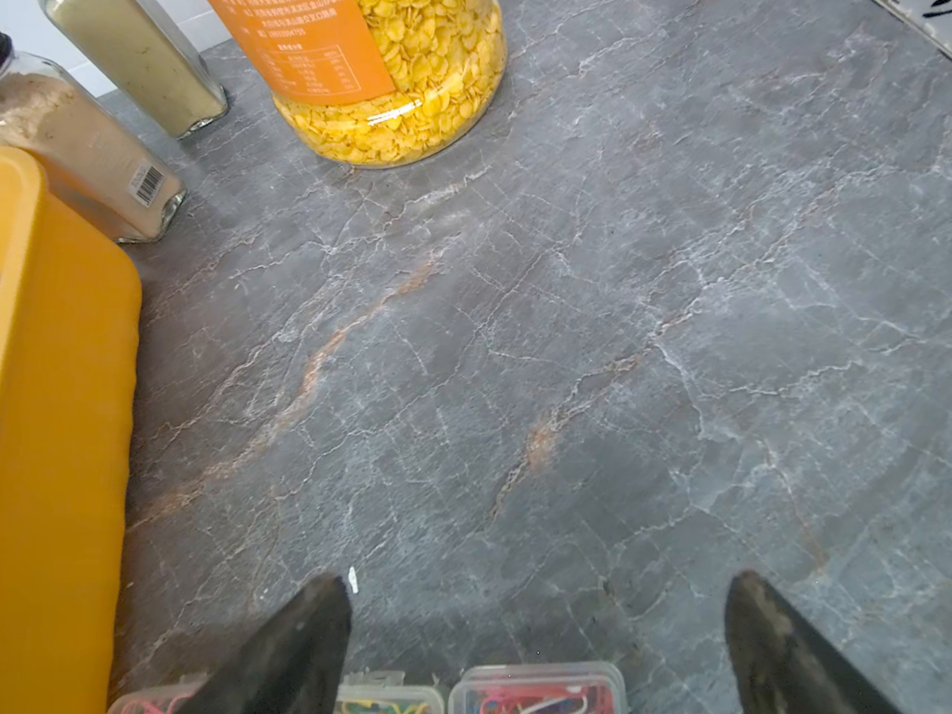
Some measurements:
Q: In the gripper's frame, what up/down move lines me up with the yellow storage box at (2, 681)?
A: 2.2 inches down.
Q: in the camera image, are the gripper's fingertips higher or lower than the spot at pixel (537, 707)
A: Higher.
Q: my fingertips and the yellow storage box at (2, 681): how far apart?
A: Around 6.5 inches.
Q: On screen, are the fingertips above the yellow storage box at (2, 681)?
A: Yes.
